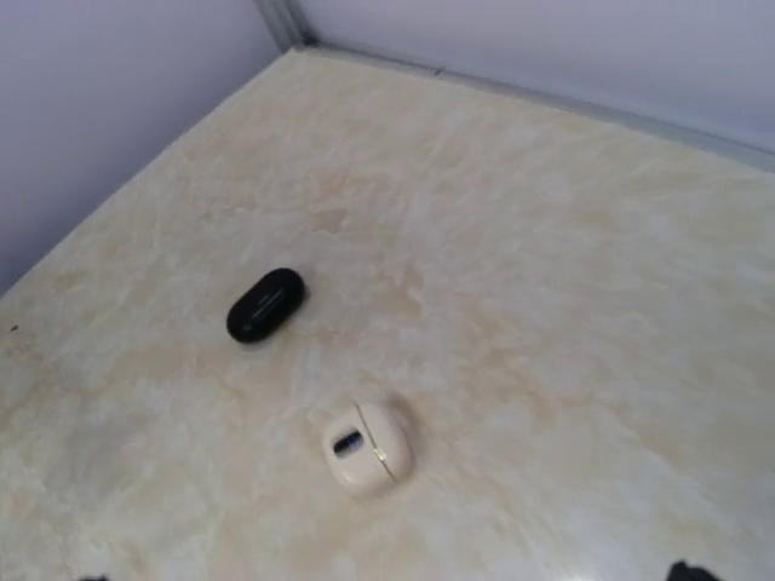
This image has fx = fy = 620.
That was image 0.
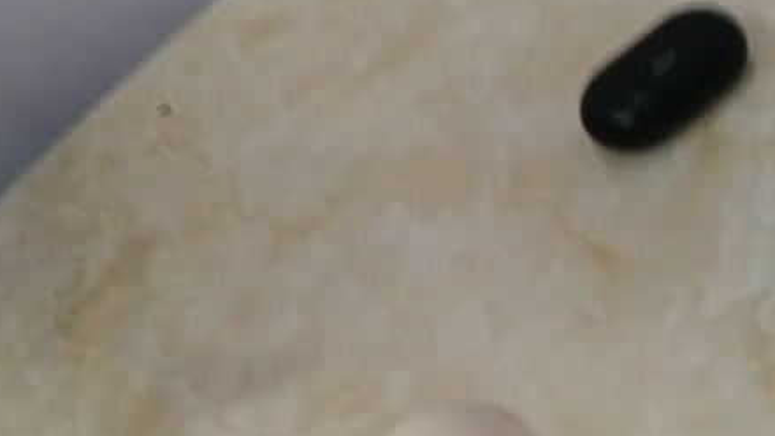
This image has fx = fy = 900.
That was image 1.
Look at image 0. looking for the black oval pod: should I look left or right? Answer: left
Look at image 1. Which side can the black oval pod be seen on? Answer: right
